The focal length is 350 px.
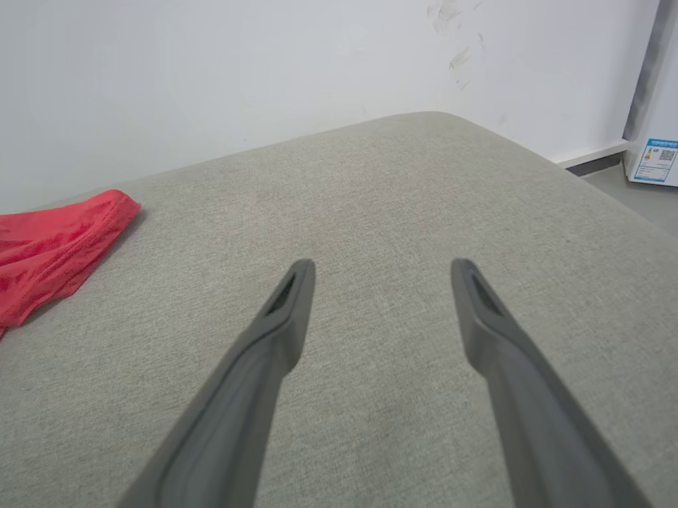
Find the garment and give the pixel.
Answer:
(7, 260)

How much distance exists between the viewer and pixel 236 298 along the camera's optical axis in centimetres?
24.7

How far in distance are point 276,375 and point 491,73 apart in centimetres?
77.3

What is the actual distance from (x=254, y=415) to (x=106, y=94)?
0.670 metres

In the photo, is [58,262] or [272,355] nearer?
[272,355]

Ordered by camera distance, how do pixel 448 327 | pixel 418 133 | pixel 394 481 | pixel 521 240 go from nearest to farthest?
pixel 394 481 < pixel 448 327 < pixel 521 240 < pixel 418 133

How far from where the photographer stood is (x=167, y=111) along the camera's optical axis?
23.61 inches

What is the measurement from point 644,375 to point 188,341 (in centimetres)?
26.6

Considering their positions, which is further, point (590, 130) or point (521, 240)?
point (590, 130)

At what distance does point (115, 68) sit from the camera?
55.4 cm

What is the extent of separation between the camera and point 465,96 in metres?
0.680

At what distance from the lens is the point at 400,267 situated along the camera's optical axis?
24.5cm

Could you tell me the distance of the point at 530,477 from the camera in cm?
5.9

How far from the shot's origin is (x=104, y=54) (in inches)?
21.35

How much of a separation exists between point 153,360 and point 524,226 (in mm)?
273

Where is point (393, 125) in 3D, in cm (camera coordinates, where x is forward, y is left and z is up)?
(46.9, -7.5, 17.6)

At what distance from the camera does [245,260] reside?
27.5 centimetres

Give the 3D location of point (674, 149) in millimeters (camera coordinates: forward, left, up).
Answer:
(679, -751, 237)
